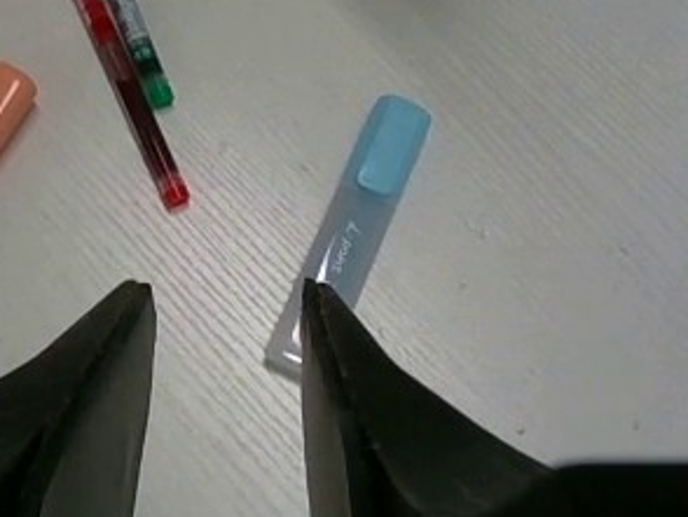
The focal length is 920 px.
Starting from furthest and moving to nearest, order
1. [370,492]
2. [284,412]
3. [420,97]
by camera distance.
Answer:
[420,97] → [284,412] → [370,492]

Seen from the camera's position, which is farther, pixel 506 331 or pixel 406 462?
pixel 506 331

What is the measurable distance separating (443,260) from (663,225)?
94mm

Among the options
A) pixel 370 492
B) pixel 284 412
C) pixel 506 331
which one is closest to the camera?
pixel 370 492

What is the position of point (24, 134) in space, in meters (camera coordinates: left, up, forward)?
(0.126, 0.049, 0.350)

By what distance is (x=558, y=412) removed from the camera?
353mm

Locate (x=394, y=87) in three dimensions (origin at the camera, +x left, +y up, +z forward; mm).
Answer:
(-21, 71, 383)

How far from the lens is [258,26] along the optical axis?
1.250ft

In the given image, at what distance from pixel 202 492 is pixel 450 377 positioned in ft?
0.329

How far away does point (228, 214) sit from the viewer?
0.355 m

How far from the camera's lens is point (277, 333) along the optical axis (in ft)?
1.117

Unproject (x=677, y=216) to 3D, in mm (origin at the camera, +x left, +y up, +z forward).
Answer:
(-136, 18, 387)

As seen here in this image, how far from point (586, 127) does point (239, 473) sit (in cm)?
20.2

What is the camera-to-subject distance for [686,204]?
0.389 m

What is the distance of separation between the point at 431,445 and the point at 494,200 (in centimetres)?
29.7

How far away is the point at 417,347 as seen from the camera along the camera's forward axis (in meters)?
0.352

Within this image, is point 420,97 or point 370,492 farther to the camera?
point 420,97

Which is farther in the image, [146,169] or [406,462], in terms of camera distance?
[146,169]

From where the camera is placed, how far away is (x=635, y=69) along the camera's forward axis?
40.5cm

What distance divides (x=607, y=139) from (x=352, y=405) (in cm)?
32.2

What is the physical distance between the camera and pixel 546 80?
396 mm

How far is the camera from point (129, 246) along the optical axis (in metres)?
0.344

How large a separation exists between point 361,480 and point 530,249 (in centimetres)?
30.4
